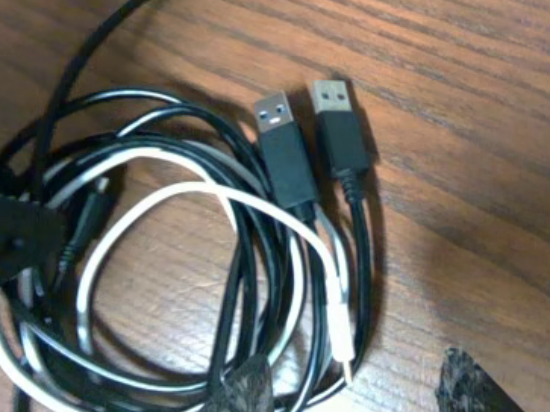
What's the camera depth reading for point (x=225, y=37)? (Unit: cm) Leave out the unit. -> 19.3
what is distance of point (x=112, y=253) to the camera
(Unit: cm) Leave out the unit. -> 19.4
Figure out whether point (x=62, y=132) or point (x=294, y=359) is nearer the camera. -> point (x=294, y=359)
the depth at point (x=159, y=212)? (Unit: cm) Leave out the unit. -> 19.0
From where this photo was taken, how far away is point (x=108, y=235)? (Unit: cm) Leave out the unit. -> 19.4
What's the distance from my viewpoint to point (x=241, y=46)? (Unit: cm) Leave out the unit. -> 19.0
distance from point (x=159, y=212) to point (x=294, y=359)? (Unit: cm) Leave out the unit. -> 7.4
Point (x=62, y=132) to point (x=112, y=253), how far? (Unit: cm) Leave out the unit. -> 5.4
